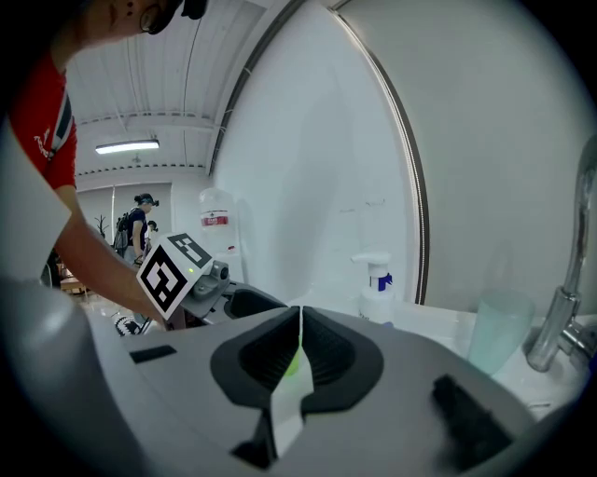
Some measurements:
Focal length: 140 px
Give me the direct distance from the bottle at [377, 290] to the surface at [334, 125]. 405 millimetres
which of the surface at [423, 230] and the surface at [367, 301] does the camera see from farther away the surface at [423, 230]
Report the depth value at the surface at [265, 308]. 214 millimetres
